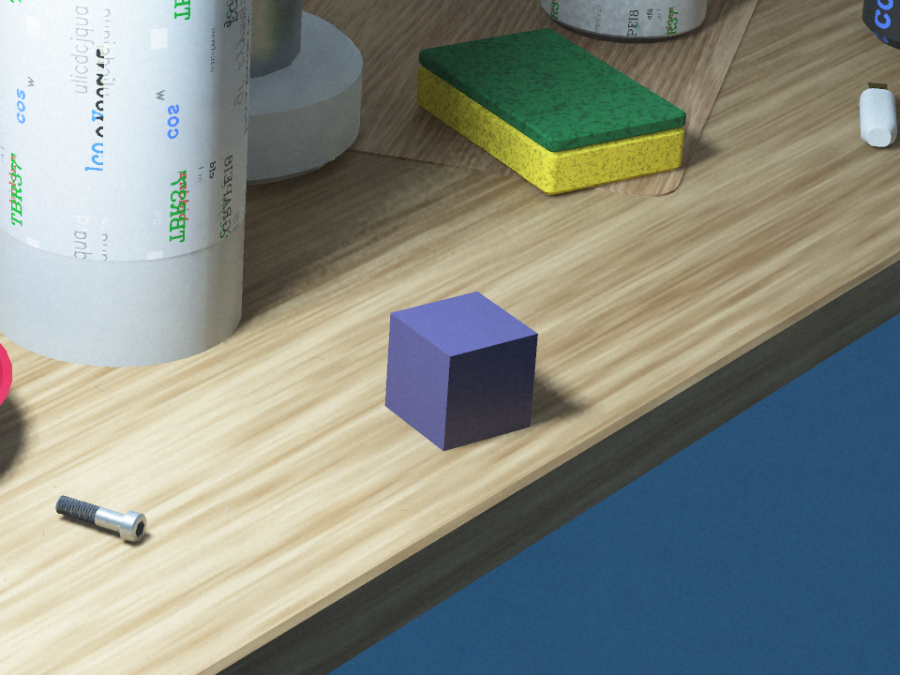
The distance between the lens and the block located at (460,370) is 975 millimetres.
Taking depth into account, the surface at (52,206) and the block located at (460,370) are 148 millimetres apart.
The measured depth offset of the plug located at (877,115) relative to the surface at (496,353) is 250 millimetres.
